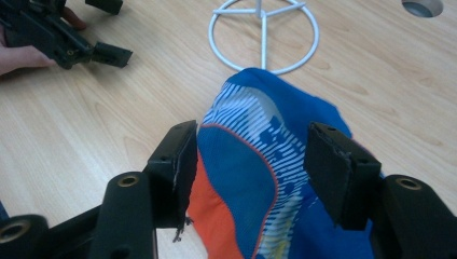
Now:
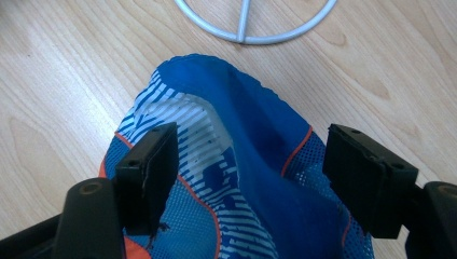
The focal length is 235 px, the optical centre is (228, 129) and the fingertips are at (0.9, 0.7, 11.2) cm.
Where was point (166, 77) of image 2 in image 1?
[234, 80]
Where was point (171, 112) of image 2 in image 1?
[237, 102]
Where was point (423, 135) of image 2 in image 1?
[399, 113]
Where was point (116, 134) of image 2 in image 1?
[202, 125]
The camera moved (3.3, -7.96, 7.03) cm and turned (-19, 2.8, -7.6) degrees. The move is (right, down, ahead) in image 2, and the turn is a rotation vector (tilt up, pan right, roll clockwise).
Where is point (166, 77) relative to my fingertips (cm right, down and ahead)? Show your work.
Same point in image 1: (234, 80)
Lens distortion: small
With the camera's turn undone = (234, 80) rotated by (19, -2.8, 7.6) degrees = (235, -10)
Shift in y = -10 - 77 = -87 px
Pixels from centre = -10 - 129 = -139 px
Depth = (focal length * move down - pixels from centre * move ahead) / shift = (235 * (-7.96) - (-139) * 7.03) / (-87) = (-1870.6 - (-977.17)) / (-87) = -893.43 / (-87) = 10.3 cm
Right of the camera = (x - centre x) * depth / focal length = (166 - 228) * 10.3 / 235 = -2.7 cm
Down from the camera = (y - centre y) * depth / focal length = (77 - 129) * 10.3 / 235 = -2.3 cm
Offset = (right, down, depth) - fingertips = (-2.7, -2.3, 10.3) - (0.9, 0.7, 11.2) = (-3.6, -3.0, -0.9) cm
Between the fingers? no
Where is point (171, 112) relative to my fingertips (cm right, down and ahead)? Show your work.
Same point in image 1: (237, 102)
Lens distortion: small
With the camera's turn undone = (237, 102) rotated by (19, -2.8, 7.6) degrees = (235, 18)
Shift in y = 18 - 112 = -94 px
Pixels from centre = 18 - 129 = -111 px
Depth = (focal length * move down - pixels from centre * move ahead) / shift = (235 * (-7.96) - (-111) * 7.03) / (-94) = (-1870.6 - (-780.33)) / (-94) = -1090.27 / (-94) = 11.6 cm
Right of the camera = (x - centre x) * depth / focal length = (171 - 228) * 11.6 / 235 = -2.8 cm
Down from the camera = (y - centre y) * depth / focal length = (112 - 129) * 11.6 / 235 = -0.8 cm
Offset = (right, down, depth) - fingertips = (-2.8, -0.8, 11.6) - (0.9, 0.7, 11.2) = (-3.7, -1.5, 0.4) cm
Between the fingers? maybe
